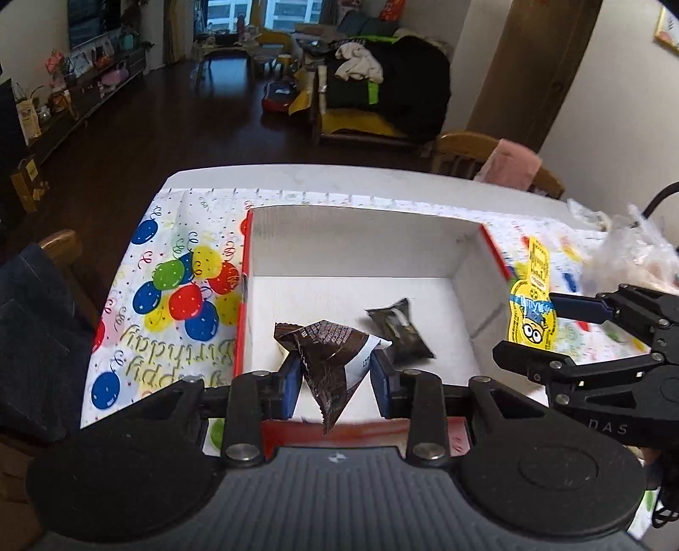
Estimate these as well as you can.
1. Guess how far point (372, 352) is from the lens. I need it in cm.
13.8 cm
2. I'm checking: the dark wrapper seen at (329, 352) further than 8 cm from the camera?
yes
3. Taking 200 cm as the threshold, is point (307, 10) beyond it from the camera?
yes
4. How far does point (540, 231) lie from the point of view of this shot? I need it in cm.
56.5 cm
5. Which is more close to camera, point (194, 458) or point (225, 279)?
point (194, 458)
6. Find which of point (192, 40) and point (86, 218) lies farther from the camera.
point (192, 40)
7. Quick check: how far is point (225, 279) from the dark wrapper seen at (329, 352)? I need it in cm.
27.9 cm
